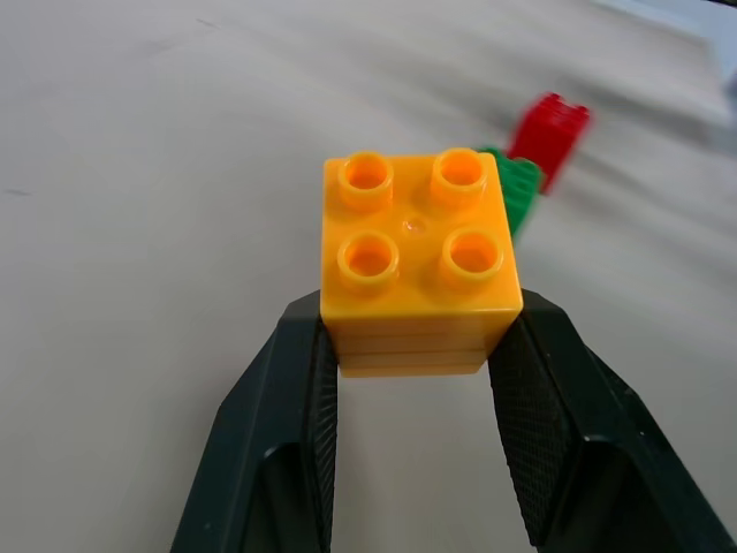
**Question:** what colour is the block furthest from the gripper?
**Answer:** Red

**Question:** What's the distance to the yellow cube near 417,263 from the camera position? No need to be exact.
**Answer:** Close to 79 mm.

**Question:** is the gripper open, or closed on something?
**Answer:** Closed on a block

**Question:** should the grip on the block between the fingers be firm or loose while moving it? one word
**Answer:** Firm

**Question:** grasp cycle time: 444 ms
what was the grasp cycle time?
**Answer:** The grasp cycle time was 444 ms.

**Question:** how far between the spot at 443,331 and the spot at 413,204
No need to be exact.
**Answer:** About 24 mm, straight-line.

